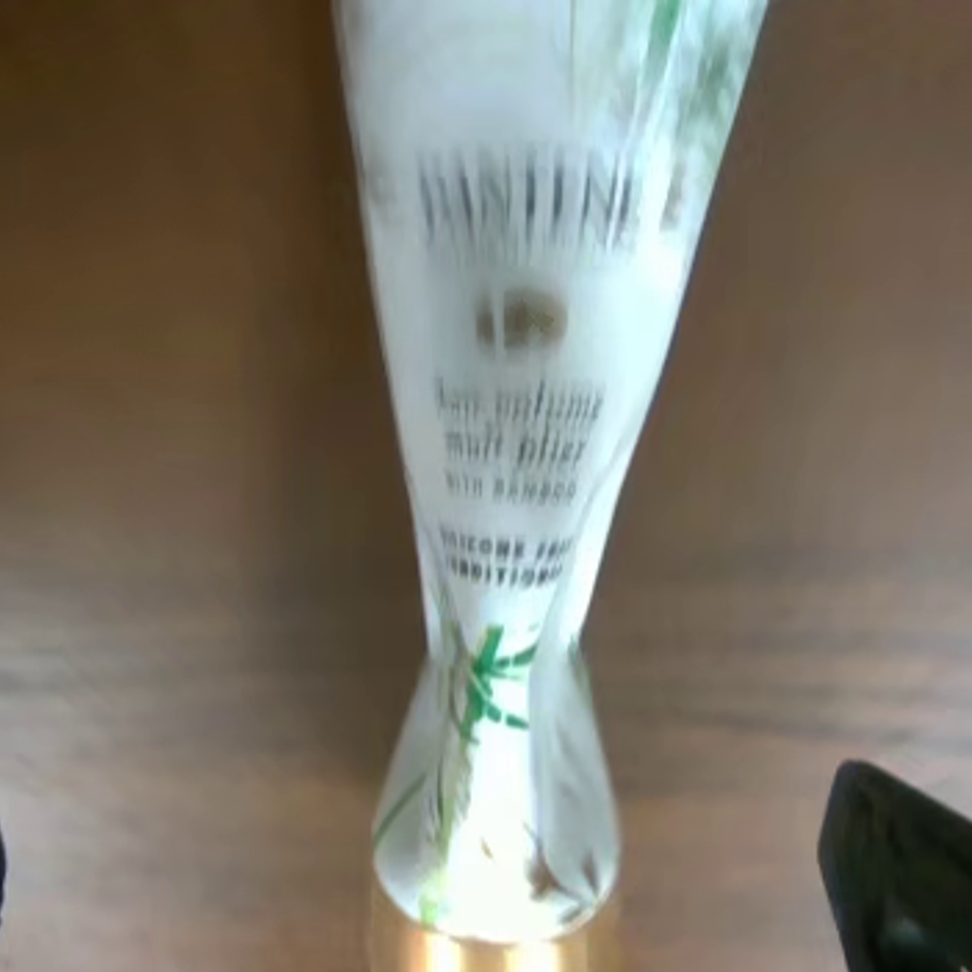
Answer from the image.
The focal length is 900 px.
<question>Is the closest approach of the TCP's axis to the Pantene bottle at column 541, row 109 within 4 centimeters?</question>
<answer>no</answer>
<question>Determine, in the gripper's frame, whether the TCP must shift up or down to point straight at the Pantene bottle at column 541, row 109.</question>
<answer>up</answer>
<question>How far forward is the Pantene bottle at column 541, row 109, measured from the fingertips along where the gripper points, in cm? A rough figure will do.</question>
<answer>~5 centimeters</answer>
